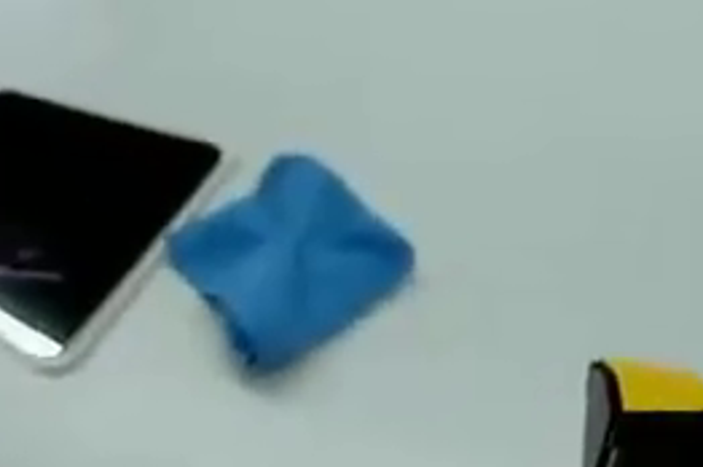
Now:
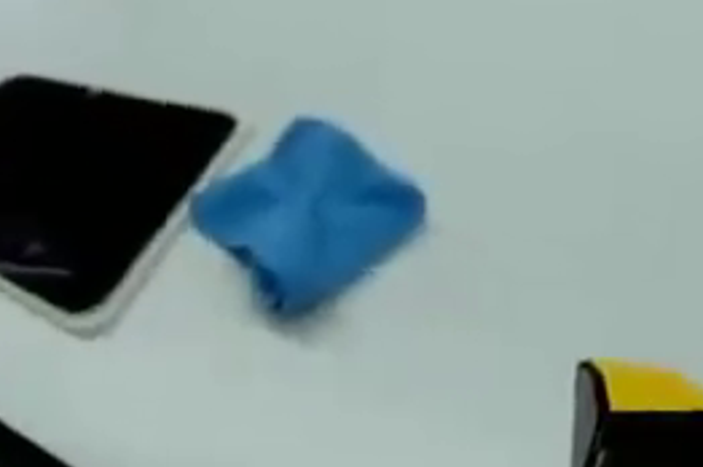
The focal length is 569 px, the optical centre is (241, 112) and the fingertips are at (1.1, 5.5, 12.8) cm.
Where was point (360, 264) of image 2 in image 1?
[342, 316]
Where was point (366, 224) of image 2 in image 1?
[350, 272]
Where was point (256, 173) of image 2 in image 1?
[239, 210]
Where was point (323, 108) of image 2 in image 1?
[308, 142]
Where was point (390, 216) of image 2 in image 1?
[375, 265]
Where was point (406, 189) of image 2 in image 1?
[393, 238]
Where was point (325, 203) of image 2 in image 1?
[309, 246]
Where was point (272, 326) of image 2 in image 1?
[244, 380]
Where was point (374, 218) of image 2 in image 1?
[358, 267]
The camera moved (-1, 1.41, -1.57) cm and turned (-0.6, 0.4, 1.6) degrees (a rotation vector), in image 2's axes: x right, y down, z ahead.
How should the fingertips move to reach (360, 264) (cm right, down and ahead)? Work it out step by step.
Match in image 1: (342, 316)
Lens distortion: too large to triangulate
Depth ≈ 24.8 cm
Right of the camera ≈ 5.4 cm
Down from the camera ≈ 6.9 cm
Offset = (right, down, depth) - fingertips = (5.4, 6.9, 24.8) - (1.1, 5.5, 12.8) = (4.3, 1.4, 12.0) cm
Between the fingers? no
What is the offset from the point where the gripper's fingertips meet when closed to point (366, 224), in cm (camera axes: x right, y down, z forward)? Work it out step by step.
Match in image 1: (350, 272)
Lens distortion: too large to triangulate
Depth ≈ 25.9 cm
Right of the camera ≈ 5.9 cm
Down from the camera ≈ 5.3 cm
Offset = (right, down, depth) - fingertips = (5.9, 5.3, 25.9) - (1.1, 5.5, 12.8) = (4.8, -0.2, 13.1) cm
Between the fingers? no
